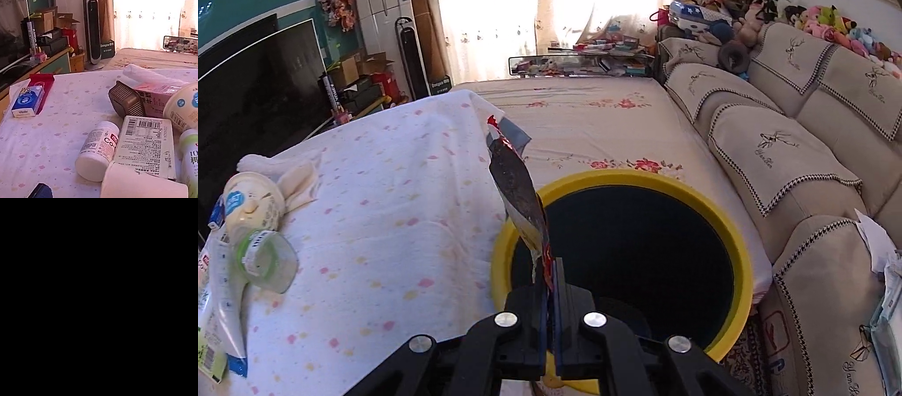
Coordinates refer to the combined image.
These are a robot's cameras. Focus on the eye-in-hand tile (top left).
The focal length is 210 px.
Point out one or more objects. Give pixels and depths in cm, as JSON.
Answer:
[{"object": "table", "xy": [41, 150], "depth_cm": 33.4}, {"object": "white pill bottle", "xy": [98, 150], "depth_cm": 25.6}, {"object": "tissue pack", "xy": [28, 103], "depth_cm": 42.4}, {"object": "flat carton", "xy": [145, 144], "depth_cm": 27.4}]

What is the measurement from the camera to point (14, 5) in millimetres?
1744

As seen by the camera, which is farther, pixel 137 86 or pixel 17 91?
pixel 17 91

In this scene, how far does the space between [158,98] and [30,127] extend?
246 mm

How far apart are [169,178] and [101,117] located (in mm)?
197

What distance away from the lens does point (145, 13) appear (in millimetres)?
2660

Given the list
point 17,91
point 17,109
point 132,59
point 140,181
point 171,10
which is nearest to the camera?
point 140,181

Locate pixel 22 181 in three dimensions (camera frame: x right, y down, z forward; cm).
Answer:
(-11.7, 11.5, 28.0)

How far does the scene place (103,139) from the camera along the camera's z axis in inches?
10.78

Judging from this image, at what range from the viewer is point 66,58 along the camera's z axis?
219.6cm

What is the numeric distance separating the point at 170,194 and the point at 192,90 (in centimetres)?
17.1

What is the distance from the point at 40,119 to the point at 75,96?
9.8cm

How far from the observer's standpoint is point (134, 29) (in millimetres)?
2806

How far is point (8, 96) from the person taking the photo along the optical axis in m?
1.487

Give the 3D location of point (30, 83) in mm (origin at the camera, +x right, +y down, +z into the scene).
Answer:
(-176, -43, 522)

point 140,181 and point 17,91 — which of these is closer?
point 140,181

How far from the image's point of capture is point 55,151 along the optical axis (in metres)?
0.329

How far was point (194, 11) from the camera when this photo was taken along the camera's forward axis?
96.24 inches
